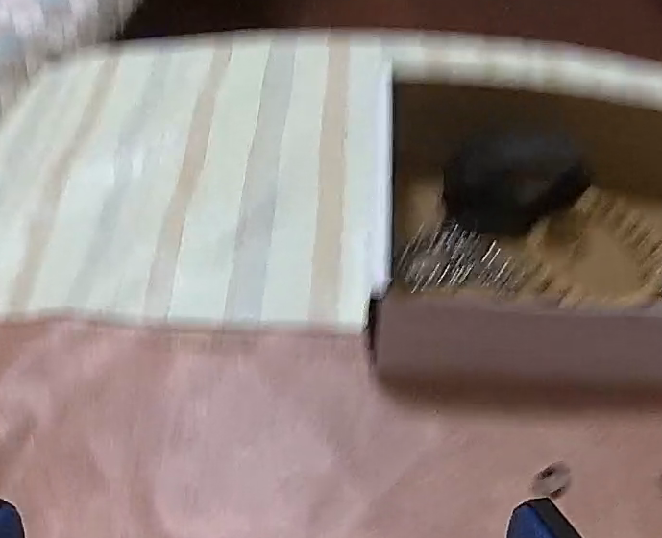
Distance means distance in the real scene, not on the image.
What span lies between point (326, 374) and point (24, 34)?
14.42 inches

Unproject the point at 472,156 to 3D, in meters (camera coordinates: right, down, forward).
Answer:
(0.064, -0.051, 0.258)

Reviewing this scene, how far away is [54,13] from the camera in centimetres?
42.4

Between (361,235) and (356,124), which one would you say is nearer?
(361,235)

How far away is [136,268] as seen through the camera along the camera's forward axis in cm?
28.0

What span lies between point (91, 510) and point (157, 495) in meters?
0.03

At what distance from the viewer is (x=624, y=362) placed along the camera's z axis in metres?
0.22

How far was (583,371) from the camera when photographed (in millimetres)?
227

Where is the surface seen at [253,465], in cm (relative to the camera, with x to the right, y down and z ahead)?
(-3.0, 7.9, 22.6)

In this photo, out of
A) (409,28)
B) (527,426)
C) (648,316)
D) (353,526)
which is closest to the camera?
(648,316)

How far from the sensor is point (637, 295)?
0.26m

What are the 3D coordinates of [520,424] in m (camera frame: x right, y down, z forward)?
(0.080, 0.063, 0.232)

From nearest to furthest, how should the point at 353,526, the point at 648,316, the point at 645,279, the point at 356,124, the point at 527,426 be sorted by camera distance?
the point at 648,316 < the point at 353,526 < the point at 527,426 < the point at 645,279 < the point at 356,124

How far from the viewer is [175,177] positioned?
0.31m

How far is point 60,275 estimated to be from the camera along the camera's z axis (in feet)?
0.92

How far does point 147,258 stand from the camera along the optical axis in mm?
283

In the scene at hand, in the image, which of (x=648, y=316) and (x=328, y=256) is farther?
(x=328, y=256)

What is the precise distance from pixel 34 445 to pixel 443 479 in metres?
0.18

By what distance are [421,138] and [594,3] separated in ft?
3.98

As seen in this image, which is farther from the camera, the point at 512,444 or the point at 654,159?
the point at 654,159

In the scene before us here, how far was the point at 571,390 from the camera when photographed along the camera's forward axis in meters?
0.24

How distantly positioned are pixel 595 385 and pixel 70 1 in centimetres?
48.5

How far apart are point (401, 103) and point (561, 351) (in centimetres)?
13.1
